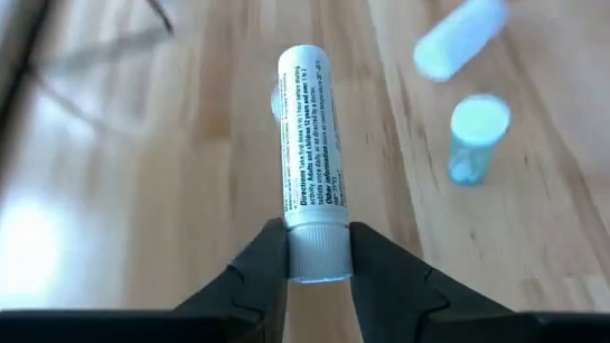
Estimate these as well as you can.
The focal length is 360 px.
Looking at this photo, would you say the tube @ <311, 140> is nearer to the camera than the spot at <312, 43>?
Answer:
Yes
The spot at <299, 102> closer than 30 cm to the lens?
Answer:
Yes
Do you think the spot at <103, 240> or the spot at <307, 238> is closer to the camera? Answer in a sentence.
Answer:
In the comparison between the spot at <103, 240> and the spot at <307, 238>, the closer to the camera is the spot at <307, 238>.
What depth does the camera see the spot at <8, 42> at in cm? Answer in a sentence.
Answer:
Measured from the camera, the spot at <8, 42> is 43.1 cm away.
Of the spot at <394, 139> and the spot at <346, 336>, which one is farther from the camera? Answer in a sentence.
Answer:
As for the spot at <346, 336> and the spot at <394, 139>, the farther away is the spot at <394, 139>.
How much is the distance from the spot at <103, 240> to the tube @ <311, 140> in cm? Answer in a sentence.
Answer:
The distance of the spot at <103, 240> from the tube @ <311, 140> is about 25.1 cm.
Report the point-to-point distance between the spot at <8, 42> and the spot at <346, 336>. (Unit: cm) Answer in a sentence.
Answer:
Measured point to point, the spot at <8, 42> and the spot at <346, 336> are 51.6 cm apart.
